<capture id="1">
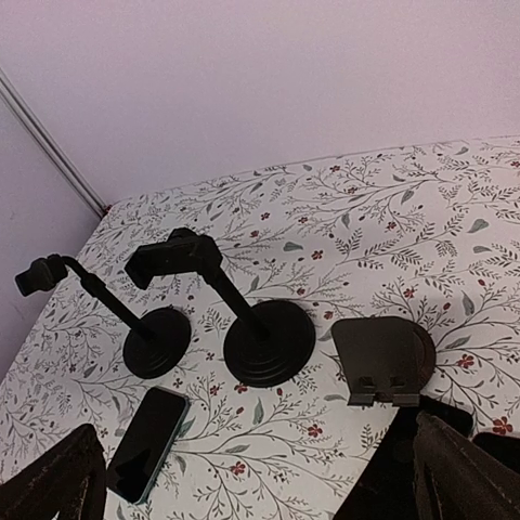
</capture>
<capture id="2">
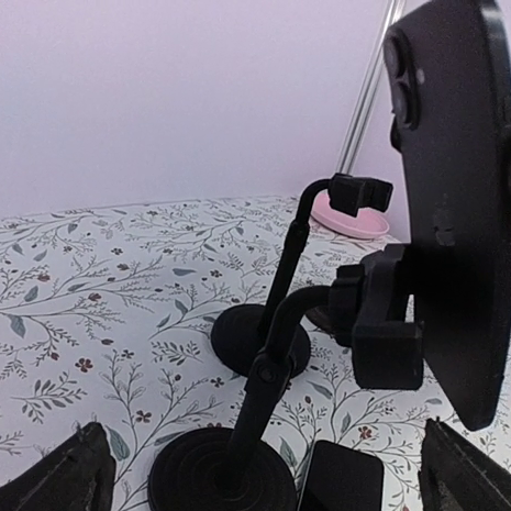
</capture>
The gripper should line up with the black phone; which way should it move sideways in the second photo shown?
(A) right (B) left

A

